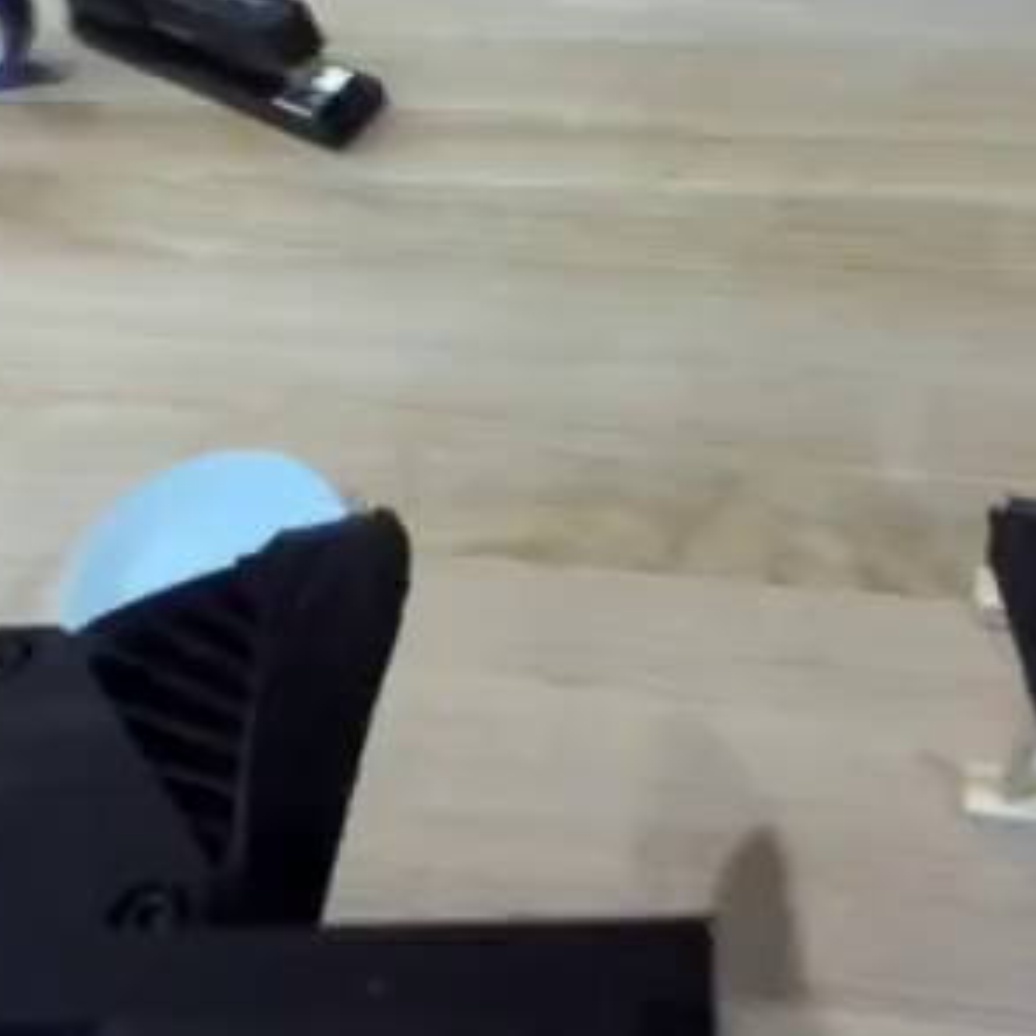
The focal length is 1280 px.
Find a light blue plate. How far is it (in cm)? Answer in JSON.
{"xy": [211, 505], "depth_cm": 49.6}
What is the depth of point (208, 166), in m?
0.60
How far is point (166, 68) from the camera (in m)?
0.62
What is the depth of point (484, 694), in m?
0.45
